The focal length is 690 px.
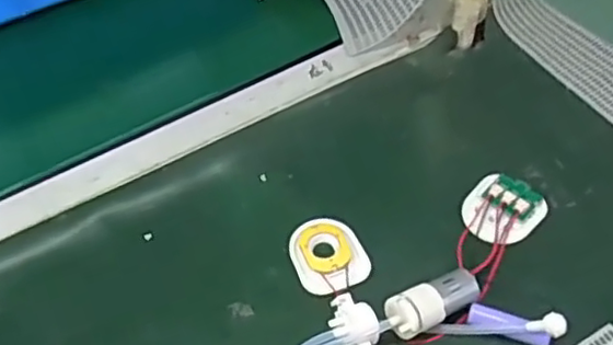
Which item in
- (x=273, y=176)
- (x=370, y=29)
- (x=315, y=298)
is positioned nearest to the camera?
(x=315, y=298)

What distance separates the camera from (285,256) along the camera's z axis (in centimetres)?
48.3

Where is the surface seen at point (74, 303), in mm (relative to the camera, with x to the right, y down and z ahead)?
(-157, 89, 457)

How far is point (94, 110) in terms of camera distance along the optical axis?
2.466ft

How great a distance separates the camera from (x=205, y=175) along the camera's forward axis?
53.1 cm

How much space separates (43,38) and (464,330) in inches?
20.90

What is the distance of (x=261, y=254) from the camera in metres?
0.486

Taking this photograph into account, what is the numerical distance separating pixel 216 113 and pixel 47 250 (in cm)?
17.1

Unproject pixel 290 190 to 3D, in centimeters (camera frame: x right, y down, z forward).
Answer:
(-1.2, 1.3, 52.5)

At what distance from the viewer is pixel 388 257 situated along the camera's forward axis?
0.480 m

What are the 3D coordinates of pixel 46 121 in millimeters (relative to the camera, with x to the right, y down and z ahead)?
(-283, -56, 734)

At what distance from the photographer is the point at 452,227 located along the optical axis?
0.498 m

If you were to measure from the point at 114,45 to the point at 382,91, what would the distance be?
1.088 feet

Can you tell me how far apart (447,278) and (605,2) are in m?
1.826

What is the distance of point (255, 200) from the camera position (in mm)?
516

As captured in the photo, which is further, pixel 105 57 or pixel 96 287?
pixel 105 57

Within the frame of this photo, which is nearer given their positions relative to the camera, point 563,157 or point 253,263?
point 253,263

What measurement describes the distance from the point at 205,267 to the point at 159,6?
0.395m

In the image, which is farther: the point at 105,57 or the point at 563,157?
the point at 105,57

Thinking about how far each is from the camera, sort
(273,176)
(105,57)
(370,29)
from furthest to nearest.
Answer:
(105,57), (370,29), (273,176)

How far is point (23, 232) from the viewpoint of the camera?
0.493 metres

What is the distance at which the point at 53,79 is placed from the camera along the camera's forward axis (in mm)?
736

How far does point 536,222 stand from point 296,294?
18.0 cm
